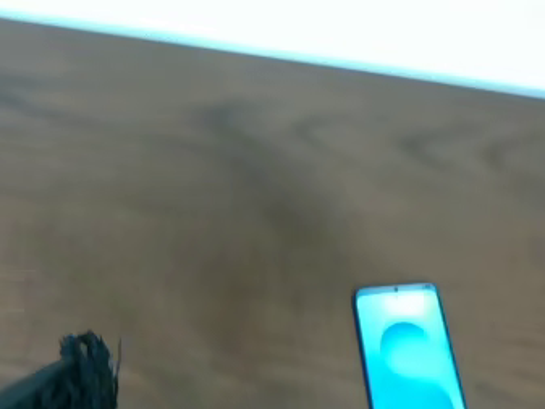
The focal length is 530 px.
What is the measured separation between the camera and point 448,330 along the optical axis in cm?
42.6

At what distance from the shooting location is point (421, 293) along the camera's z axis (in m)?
0.432

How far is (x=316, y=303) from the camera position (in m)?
0.431

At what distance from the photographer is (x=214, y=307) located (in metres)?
0.423

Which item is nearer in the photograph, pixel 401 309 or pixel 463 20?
pixel 401 309

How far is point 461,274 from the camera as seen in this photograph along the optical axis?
456 millimetres

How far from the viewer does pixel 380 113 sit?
0.546 metres

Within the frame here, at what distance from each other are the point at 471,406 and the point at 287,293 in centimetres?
17.2

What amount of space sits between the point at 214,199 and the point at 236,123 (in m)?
0.089

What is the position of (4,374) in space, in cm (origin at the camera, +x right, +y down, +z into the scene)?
(-18.1, 11.6, 38.8)

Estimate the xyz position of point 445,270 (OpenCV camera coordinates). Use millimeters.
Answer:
(156, 60, 455)

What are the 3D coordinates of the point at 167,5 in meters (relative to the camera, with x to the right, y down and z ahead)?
(-0.101, -0.196, 0.533)

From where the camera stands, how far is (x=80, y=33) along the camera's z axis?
0.561m

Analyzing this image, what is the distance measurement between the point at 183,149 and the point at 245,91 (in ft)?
0.309

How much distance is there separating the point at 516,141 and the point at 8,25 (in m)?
0.536

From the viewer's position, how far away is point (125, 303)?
0.420 metres

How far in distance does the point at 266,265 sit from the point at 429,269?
14.5 centimetres

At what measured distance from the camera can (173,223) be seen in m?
0.458

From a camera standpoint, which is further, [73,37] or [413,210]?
[73,37]

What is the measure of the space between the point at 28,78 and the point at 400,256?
382 millimetres

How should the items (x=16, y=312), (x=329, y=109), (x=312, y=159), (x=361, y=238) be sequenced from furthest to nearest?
1. (x=329, y=109)
2. (x=312, y=159)
3. (x=361, y=238)
4. (x=16, y=312)

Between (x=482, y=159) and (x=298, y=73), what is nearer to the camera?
(x=482, y=159)

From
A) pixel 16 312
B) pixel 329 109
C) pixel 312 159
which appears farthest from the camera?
pixel 329 109
